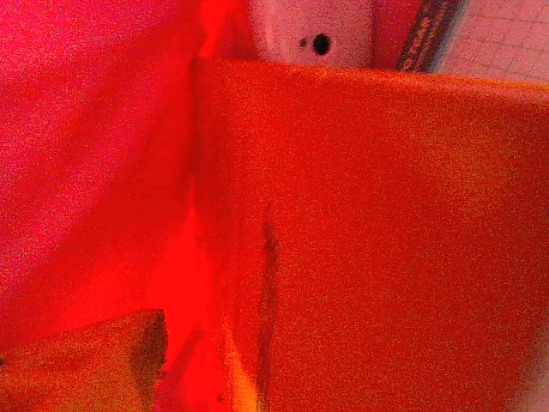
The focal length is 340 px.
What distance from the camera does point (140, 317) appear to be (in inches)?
3.32

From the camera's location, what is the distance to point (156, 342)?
3.65 inches

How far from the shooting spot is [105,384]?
6.6cm

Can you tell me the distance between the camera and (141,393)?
0.271 ft
